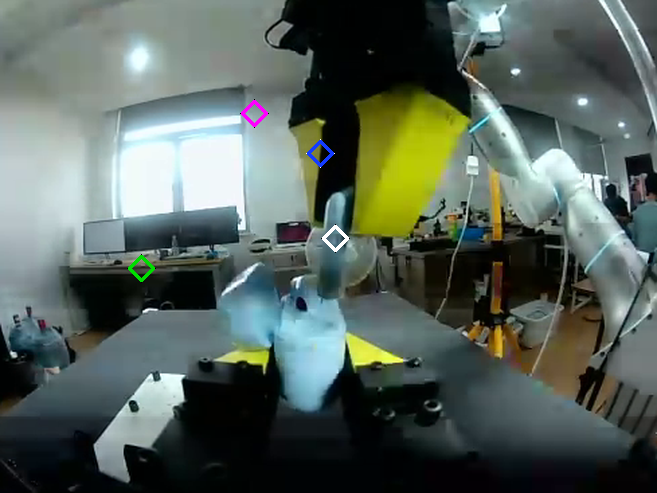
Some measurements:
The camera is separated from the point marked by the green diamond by 1.9m.
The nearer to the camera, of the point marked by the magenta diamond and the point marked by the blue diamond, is the point marked by the blue diamond.
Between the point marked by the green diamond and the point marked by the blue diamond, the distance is 2.3m.
